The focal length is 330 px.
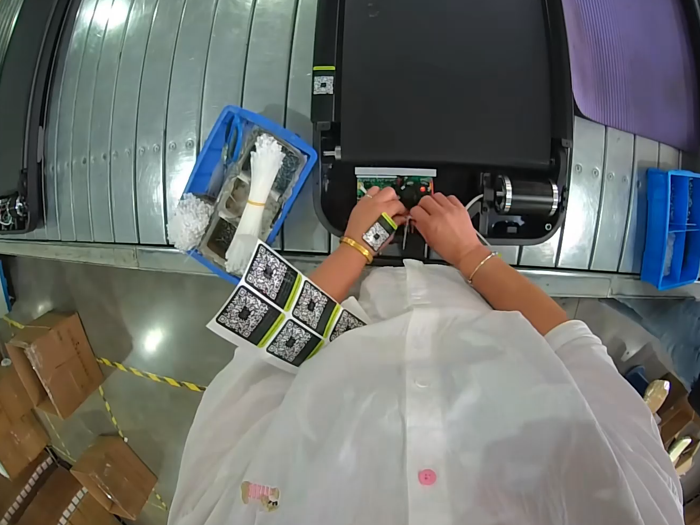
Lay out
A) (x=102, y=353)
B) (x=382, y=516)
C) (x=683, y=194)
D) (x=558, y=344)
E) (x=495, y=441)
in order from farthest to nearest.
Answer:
1. (x=102, y=353)
2. (x=683, y=194)
3. (x=558, y=344)
4. (x=495, y=441)
5. (x=382, y=516)

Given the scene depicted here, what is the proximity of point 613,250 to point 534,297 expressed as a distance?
46.0 cm

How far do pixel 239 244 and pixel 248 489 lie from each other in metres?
0.453

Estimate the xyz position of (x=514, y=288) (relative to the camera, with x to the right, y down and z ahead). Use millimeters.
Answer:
(217, 35, 399)

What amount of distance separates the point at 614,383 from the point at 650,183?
25.74 inches

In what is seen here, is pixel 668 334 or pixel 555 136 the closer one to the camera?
pixel 555 136

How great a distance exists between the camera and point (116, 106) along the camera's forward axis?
63.2 cm

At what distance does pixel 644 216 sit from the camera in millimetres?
573

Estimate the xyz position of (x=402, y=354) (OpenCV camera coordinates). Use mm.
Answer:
(49, 87, 300)

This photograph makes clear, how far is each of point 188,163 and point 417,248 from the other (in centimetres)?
53.7

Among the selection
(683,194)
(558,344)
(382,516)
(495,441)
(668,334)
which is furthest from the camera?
(668,334)

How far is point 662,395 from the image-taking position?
123.0 cm

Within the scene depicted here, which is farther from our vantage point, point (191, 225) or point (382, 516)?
point (191, 225)

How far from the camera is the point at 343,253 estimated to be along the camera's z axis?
19.67 inches

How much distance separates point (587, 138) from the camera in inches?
21.56

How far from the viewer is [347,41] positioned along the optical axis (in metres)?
0.481

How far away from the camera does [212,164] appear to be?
591mm

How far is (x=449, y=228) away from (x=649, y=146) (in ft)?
2.081

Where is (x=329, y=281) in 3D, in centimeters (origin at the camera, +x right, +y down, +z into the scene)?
(-2.9, 2.7, 46.9)

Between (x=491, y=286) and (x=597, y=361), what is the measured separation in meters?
0.198

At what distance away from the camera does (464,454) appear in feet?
0.607

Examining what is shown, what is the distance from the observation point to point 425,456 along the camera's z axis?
0.188 metres

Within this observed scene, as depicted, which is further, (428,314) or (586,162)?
(586,162)
